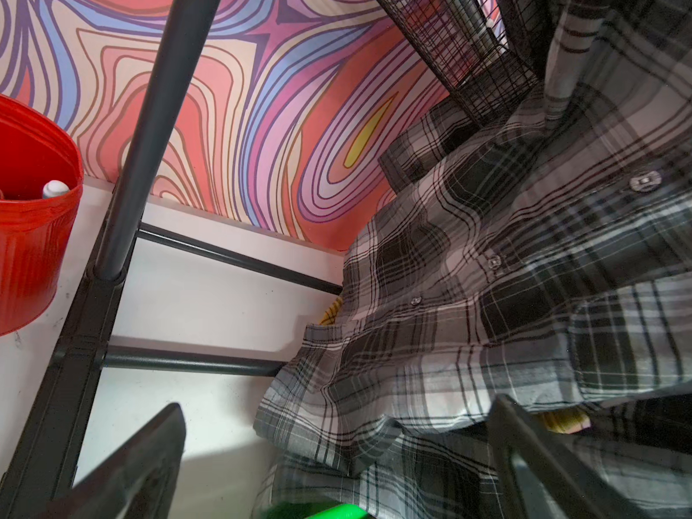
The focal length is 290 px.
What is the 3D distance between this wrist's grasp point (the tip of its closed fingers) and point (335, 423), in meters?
0.18

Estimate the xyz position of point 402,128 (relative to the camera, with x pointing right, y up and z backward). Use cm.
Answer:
(10.3, 23.4, -55.8)

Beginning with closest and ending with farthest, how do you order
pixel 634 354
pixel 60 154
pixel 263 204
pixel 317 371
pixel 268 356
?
pixel 634 354
pixel 60 154
pixel 317 371
pixel 268 356
pixel 263 204

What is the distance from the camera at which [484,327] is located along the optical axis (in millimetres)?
239

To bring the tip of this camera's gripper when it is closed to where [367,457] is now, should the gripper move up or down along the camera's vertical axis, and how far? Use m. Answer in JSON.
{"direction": "down", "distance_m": 0.095}

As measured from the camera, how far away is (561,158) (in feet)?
0.76

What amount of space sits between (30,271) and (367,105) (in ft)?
1.56

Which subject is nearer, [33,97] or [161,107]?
[161,107]

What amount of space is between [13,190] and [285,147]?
13.50 inches

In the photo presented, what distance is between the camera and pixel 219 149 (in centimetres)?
44.5

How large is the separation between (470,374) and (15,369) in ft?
1.18

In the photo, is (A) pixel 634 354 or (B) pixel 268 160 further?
(B) pixel 268 160

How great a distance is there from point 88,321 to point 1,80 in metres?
0.28

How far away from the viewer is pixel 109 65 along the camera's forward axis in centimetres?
32.0

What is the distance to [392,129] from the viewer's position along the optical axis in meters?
0.55

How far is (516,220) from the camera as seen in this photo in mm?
250

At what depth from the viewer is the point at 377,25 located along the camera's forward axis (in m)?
0.41

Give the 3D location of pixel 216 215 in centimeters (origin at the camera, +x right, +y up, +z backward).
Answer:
(-24.3, 7.7, -52.0)

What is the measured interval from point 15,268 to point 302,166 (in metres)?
0.41

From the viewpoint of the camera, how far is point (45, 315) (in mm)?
254

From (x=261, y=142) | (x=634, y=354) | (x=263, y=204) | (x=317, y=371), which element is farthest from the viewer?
(x=263, y=204)

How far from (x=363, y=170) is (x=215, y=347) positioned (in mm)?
417

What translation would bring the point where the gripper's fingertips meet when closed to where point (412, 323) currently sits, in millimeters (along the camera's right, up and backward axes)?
(66, -5, -176)

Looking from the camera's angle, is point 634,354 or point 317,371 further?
point 317,371

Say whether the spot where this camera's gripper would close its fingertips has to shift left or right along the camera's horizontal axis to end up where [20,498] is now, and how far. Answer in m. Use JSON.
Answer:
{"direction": "left", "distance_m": 0.201}

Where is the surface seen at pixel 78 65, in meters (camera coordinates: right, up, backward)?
(-0.309, 0.209, -0.308)

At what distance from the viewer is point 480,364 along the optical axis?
0.21 m
